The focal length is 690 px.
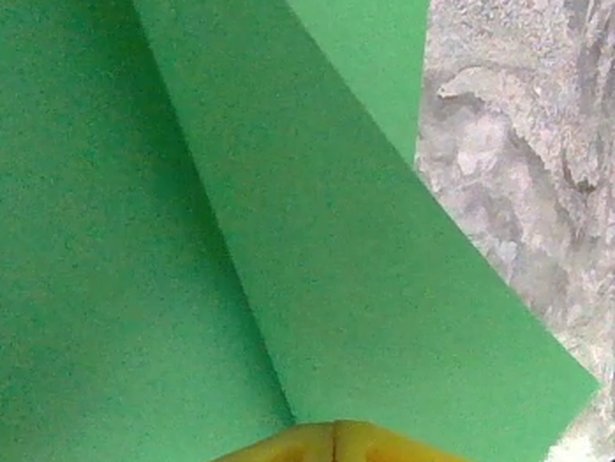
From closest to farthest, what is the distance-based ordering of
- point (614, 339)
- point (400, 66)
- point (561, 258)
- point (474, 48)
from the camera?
point (400, 66) < point (474, 48) < point (561, 258) < point (614, 339)

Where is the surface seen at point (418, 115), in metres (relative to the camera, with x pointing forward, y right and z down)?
(0.148, 0.024, -0.025)

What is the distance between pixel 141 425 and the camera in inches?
4.20

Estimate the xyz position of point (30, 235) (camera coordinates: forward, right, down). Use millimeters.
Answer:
(86, -34, 0)

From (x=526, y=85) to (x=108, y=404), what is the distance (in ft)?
0.44

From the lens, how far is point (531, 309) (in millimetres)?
228

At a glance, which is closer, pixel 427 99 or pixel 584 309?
pixel 427 99

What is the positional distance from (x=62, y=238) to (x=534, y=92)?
141 mm

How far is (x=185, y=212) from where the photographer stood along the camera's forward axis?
99 millimetres

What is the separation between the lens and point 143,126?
9.2 cm

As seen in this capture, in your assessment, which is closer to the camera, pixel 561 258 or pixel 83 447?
pixel 83 447

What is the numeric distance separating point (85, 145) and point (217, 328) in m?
0.04

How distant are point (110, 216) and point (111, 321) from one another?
0.01 metres

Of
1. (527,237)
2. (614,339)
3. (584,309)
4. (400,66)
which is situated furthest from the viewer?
(614,339)

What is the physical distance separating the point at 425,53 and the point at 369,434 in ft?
0.28

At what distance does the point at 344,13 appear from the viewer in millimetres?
120

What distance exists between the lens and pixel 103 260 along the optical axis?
0.09 m

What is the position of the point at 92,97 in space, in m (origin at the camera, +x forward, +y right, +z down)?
(0.086, -0.027, -0.017)

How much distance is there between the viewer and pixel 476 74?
0.16 meters

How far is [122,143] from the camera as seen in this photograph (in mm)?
90

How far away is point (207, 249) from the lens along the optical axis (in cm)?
10.4

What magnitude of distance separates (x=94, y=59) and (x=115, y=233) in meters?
0.02

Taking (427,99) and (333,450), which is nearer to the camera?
(333,450)
